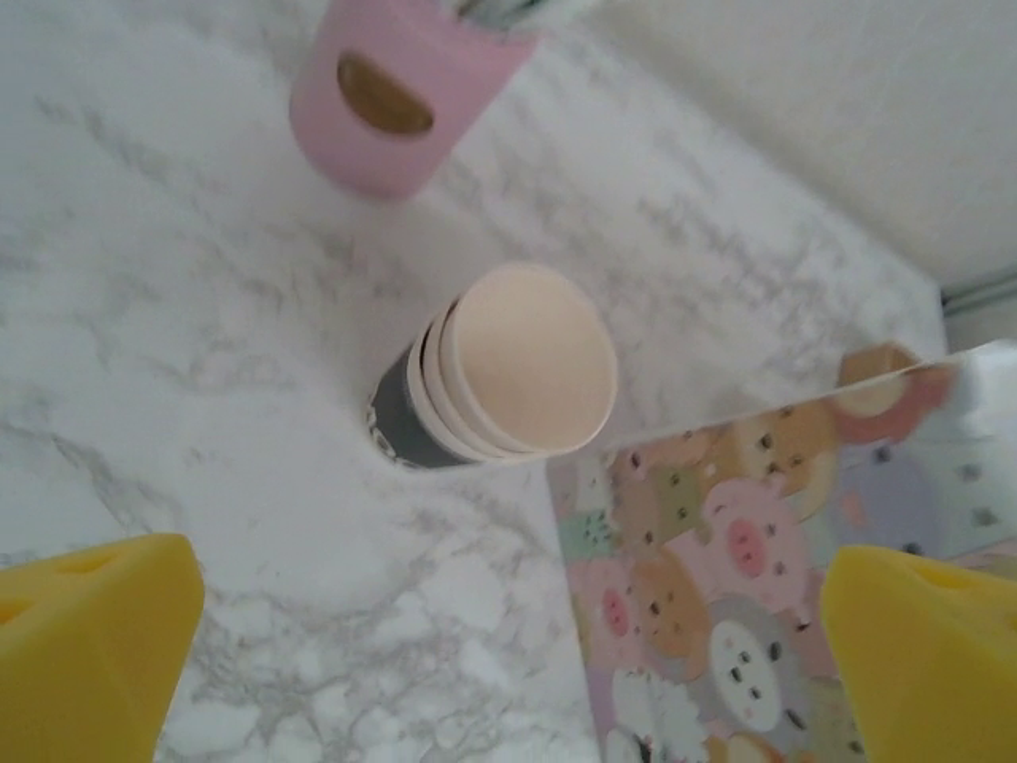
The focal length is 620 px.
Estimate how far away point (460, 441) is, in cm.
27.6
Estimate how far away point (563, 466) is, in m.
0.42
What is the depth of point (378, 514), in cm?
36.4
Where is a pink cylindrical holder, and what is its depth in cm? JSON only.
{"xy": [398, 78], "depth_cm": 32.0}
